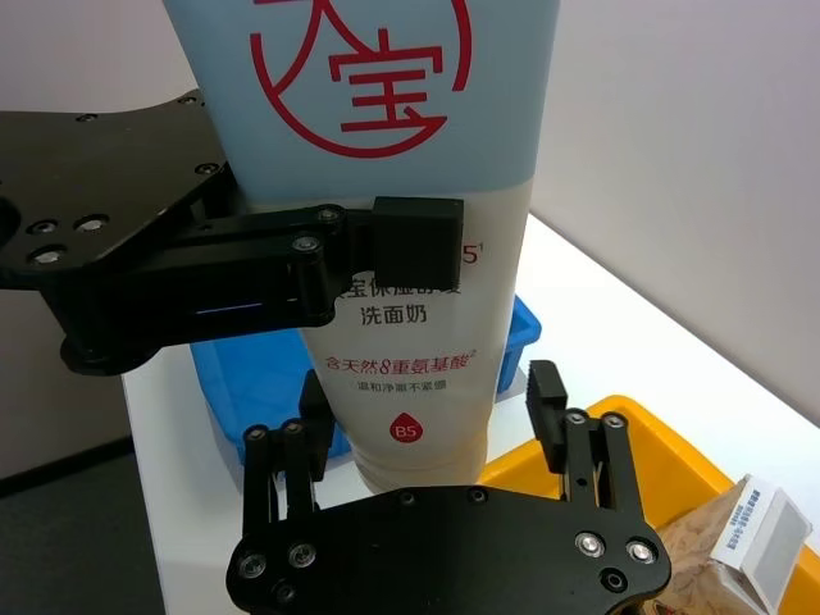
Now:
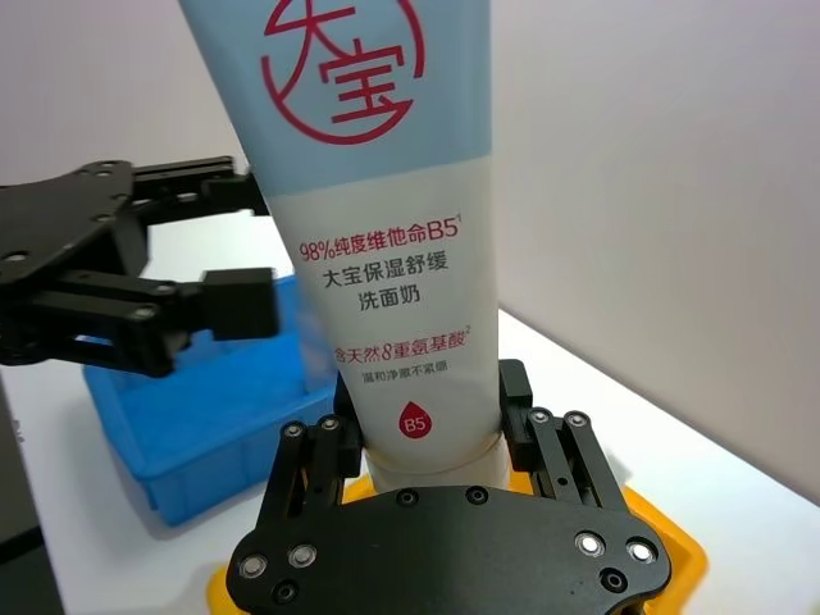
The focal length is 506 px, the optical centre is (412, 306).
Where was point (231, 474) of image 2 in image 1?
hidden
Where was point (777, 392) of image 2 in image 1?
out of view
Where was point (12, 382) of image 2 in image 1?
hidden
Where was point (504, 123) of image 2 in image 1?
[666, 64]
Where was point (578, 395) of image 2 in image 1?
[716, 399]
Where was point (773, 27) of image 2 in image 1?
out of view
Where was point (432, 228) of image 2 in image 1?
moved
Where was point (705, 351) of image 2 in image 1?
out of view
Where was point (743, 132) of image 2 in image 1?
out of view
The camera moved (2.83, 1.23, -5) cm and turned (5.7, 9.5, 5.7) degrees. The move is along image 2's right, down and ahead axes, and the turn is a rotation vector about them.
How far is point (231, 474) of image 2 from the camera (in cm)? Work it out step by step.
In image 1: hidden, so can't triangulate
Depth by eye ≈ 37.3 cm
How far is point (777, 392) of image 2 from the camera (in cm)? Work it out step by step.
In image 1: out of view, so can't triangulate
Depth by eye ≈ 42.6 cm
